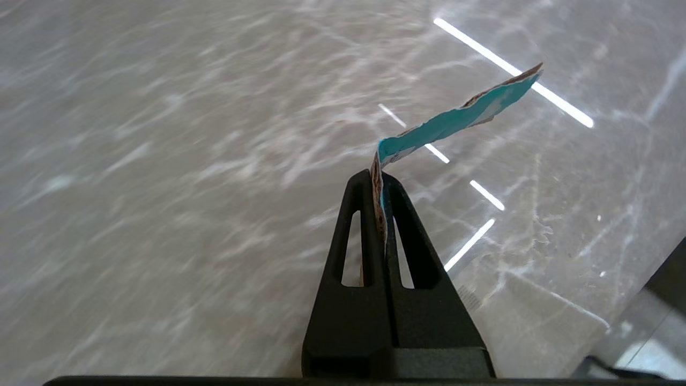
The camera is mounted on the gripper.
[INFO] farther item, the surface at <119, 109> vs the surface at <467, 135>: The surface at <119, 109>
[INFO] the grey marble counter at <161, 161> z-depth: 0.202m
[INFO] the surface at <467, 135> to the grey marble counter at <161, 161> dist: 0.173m
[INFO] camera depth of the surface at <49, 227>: 0.191m
